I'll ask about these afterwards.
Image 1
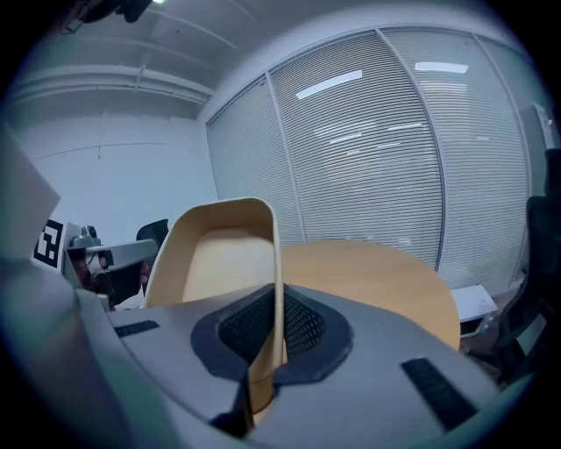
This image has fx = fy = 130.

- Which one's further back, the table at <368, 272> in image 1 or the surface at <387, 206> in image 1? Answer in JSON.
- {"value": "surface at <387, 206> in image 1"}
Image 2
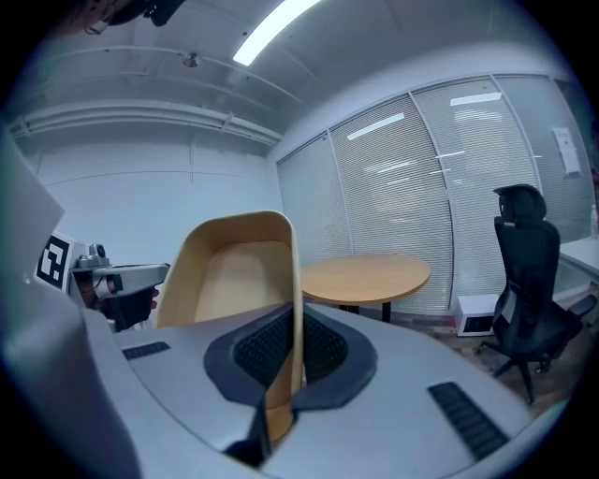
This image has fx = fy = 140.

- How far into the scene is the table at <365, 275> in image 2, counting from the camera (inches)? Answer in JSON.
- {"value_in": 33.7}
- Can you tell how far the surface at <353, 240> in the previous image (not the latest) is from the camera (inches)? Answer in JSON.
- {"value_in": 31.8}
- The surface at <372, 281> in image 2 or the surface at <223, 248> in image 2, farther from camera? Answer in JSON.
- {"value": "surface at <372, 281> in image 2"}
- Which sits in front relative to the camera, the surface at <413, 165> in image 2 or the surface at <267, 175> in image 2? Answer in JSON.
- {"value": "surface at <413, 165> in image 2"}
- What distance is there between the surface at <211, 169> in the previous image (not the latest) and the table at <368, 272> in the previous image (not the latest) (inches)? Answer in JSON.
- {"value_in": 76.6}
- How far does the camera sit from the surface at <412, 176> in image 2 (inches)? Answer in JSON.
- {"value_in": 44.0}
